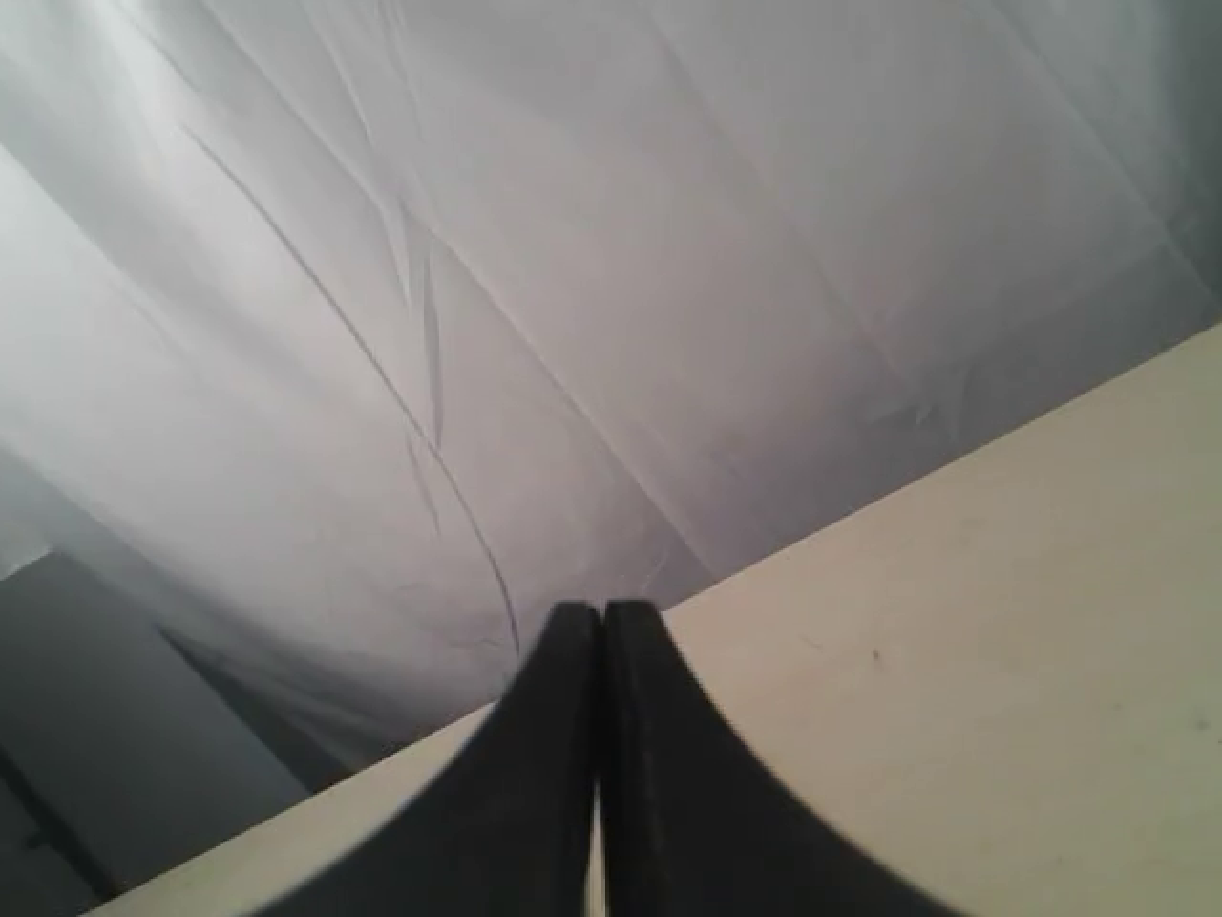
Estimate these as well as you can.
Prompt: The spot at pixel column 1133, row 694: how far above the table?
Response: Roughly 0 centimetres

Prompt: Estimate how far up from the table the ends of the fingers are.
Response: Roughly 25 centimetres

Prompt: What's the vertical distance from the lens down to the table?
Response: Roughly 30 centimetres

